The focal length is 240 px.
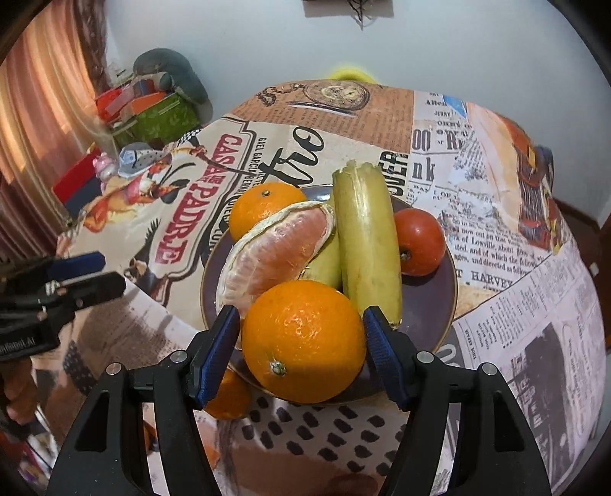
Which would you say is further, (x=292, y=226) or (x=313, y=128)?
(x=313, y=128)

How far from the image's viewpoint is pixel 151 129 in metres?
1.014

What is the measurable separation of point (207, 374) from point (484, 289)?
20.2 cm

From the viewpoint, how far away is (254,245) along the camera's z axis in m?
0.136

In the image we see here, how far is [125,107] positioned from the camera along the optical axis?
0.874 metres

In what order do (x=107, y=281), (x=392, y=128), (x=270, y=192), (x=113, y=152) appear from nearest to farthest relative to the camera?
(x=107, y=281) < (x=270, y=192) < (x=392, y=128) < (x=113, y=152)

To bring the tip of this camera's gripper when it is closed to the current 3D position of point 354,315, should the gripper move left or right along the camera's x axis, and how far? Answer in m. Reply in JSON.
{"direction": "right", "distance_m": 0.024}

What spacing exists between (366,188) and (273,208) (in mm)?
65

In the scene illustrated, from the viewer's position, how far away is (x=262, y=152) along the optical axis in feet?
1.102

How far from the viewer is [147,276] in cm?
20.8

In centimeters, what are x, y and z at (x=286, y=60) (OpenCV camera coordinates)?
(-6.5, -99.5, 92.1)

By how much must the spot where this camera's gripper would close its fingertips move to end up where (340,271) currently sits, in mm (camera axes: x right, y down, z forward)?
(25, -24, 19)

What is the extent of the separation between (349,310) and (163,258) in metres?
0.201

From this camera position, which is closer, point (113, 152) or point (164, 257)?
point (164, 257)

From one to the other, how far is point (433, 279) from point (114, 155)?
177.4cm

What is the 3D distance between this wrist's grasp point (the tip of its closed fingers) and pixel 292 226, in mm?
54

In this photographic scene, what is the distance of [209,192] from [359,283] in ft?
0.761

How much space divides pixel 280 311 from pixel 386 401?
93 mm

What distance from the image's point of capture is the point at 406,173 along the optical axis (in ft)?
0.930

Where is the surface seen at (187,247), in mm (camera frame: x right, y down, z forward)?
(-111, -5, 218)

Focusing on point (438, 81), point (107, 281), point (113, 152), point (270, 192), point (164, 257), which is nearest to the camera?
point (107, 281)

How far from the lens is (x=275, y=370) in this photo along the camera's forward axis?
94 mm

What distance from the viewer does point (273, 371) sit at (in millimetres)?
94

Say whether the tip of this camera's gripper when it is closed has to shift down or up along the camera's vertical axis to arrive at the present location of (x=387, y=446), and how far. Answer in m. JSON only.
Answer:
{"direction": "down", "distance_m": 0.081}

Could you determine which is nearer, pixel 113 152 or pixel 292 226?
pixel 292 226

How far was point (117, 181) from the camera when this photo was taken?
299 millimetres

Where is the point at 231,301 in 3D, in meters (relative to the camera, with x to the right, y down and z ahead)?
(-0.039, 0.028, 0.130)
